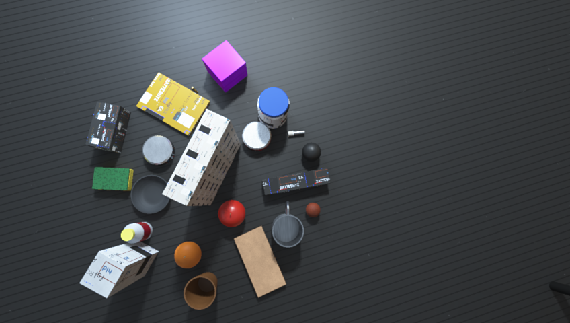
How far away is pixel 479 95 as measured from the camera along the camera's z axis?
101.0 centimetres

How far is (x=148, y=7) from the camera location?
3.222 feet

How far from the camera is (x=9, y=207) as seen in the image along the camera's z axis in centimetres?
87.8

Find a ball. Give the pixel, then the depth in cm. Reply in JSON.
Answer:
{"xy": [311, 151], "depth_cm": 89.4}

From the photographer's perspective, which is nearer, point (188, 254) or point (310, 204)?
point (188, 254)

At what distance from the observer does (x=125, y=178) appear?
0.878 meters

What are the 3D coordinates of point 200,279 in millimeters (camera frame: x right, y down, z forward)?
(-240, 335, 880)

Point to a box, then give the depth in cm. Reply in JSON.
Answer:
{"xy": [118, 268], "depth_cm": 67.7}

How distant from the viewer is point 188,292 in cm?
80.3

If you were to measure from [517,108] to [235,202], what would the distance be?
0.956 metres

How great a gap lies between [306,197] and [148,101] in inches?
21.82

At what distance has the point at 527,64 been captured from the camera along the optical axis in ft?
3.395

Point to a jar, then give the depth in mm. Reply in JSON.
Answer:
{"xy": [273, 107], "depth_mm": 832}

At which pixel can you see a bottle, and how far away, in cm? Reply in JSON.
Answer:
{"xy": [136, 232], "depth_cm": 80.6}

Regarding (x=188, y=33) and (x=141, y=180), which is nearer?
(x=141, y=180)

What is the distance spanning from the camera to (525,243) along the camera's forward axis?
0.954m

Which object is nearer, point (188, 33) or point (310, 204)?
point (310, 204)

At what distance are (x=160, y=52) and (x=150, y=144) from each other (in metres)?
0.300

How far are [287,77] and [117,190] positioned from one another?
599mm

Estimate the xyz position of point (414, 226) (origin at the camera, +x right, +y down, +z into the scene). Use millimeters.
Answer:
(393, 197, 940)

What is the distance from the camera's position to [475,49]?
1031 millimetres
